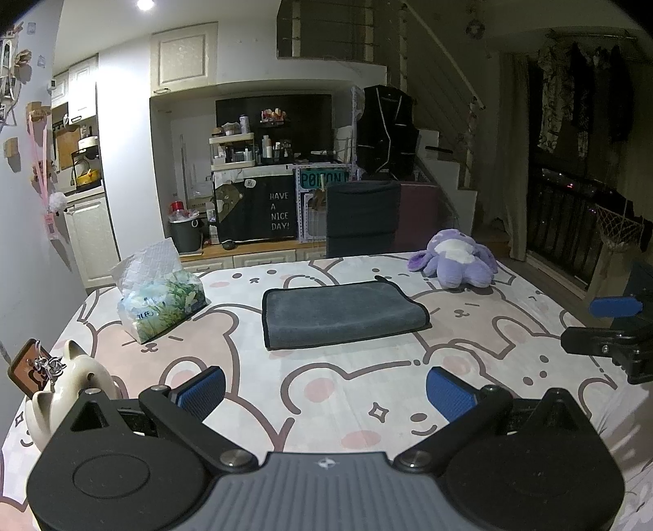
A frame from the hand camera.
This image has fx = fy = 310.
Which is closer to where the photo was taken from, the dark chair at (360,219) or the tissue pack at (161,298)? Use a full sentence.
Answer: Looking at the dark chair at (360,219) and the tissue pack at (161,298), the camera sits closer to the tissue pack.
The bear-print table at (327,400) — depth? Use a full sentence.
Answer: Relative to the camera, the bear-print table at (327,400) sits at a depth of 1.4 feet.
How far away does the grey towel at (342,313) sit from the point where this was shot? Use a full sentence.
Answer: The grey towel at (342,313) appears at a camera distance of 1.9 feet.
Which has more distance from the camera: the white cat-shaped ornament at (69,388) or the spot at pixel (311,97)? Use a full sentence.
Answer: Between the spot at pixel (311,97) and the white cat-shaped ornament at (69,388), the one lying at greater depth is the spot at pixel (311,97).
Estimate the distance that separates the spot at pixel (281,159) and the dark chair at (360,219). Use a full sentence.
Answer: Measured point to point, the spot at pixel (281,159) and the dark chair at (360,219) are 3.4 feet apart.
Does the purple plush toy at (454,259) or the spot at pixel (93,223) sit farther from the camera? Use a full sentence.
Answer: Of the purple plush toy at (454,259) and the spot at pixel (93,223), the one sitting further away is the spot at pixel (93,223).
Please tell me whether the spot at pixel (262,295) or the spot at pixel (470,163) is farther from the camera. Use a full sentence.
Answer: Between the spot at pixel (470,163) and the spot at pixel (262,295), the one that lies farther from the camera is the spot at pixel (470,163).
